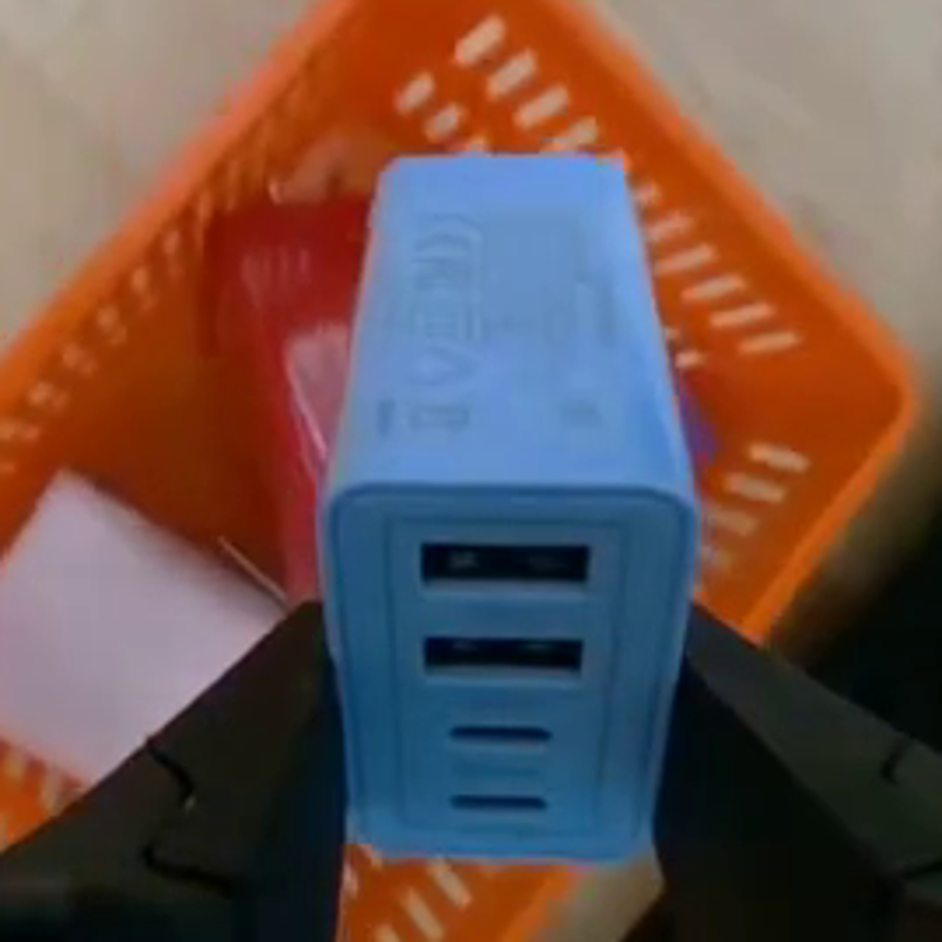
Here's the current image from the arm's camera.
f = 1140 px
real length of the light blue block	7 cm
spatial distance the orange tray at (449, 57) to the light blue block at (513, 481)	11 cm
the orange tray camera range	17 cm
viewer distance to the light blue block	8 cm
